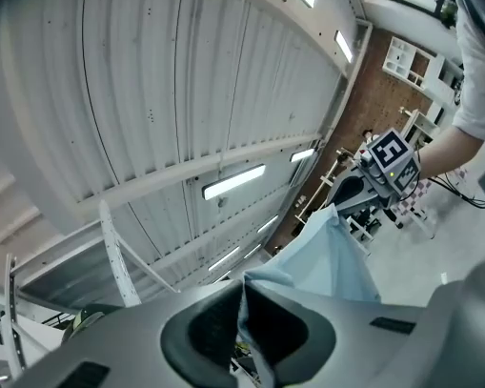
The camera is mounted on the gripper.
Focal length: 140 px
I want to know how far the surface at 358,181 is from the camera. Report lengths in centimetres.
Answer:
24.8
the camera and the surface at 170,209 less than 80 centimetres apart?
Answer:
no
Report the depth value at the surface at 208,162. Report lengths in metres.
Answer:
1.778
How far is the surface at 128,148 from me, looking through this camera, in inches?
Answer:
44.5
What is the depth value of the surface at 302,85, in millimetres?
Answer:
2273
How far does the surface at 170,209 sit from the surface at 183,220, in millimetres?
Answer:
439
